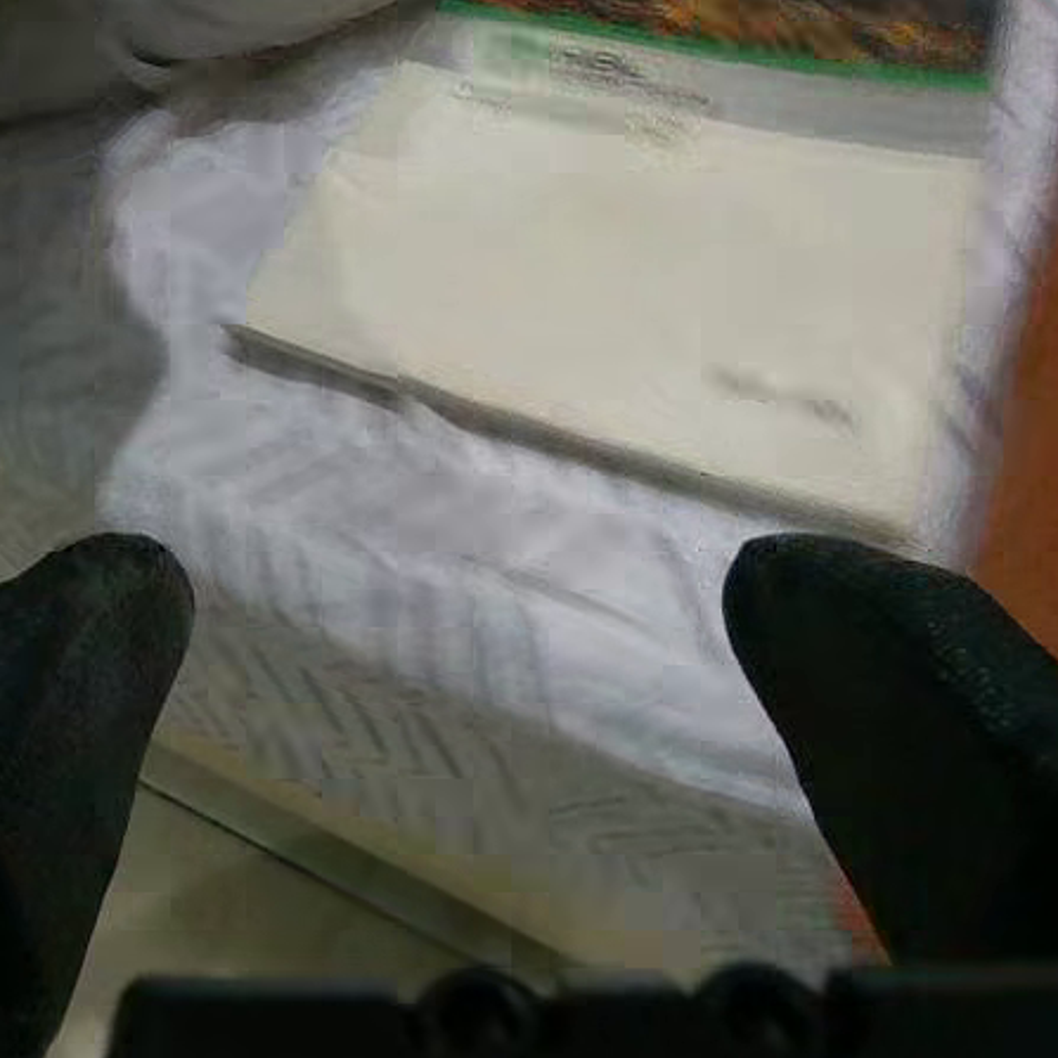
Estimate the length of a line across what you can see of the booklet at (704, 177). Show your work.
Physical span ≈ 21.7 cm
Opposite edges: (382, 92), (968, 247)
Span in the image = sqrt((968 - 382)^2 + (247 - 92)^2) = 606 px
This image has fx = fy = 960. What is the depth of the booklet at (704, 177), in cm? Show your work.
Distance from the camera = focal length * physical span / span in the image = 960 * 21.7 / 606 = 34.4 cm
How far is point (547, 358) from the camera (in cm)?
29.8
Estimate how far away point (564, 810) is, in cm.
31.8
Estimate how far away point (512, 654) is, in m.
0.274
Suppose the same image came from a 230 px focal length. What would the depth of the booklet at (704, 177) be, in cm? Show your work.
Distance from the camera = focal length * physical span / span in the image = 230 * 21.7 / 606 = 8.2 cm
